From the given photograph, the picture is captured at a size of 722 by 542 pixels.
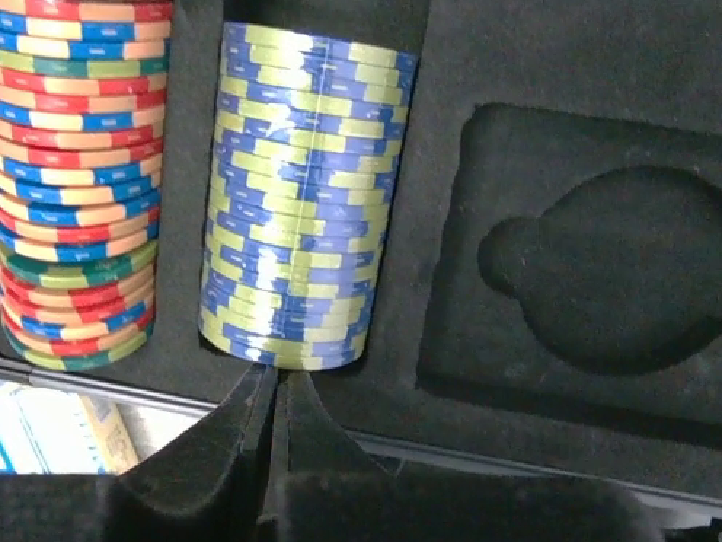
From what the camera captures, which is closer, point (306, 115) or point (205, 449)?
point (205, 449)

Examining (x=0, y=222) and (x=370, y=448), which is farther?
(x=370, y=448)

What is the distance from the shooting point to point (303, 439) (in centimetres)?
9.2

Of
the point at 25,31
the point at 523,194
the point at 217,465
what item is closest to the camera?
the point at 217,465

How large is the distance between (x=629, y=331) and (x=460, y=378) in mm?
44

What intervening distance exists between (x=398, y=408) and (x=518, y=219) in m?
0.05

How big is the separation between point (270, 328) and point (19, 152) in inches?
2.46

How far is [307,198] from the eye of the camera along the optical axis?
12.2 centimetres

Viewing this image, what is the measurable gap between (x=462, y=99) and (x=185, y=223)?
0.07 metres

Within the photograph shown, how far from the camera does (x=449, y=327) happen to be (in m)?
0.16

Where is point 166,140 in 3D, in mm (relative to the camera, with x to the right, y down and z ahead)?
(-43, -29, 137)

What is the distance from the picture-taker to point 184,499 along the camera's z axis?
6.8cm

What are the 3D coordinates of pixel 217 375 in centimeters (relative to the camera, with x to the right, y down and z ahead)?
(-3.6, 2.6, 15.2)

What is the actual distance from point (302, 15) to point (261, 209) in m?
0.05

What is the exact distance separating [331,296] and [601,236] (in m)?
0.07

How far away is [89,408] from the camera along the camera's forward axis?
196 mm

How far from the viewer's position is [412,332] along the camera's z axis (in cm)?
14.6

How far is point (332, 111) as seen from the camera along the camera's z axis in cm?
11.8

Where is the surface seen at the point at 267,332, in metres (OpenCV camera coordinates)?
(-0.020, 0.013, 0.131)

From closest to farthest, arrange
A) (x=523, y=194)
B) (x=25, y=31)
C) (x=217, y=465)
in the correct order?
(x=217, y=465) → (x=25, y=31) → (x=523, y=194)

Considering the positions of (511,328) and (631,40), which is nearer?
(631,40)

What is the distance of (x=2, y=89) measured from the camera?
121 mm

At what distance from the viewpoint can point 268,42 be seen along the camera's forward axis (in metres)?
0.12
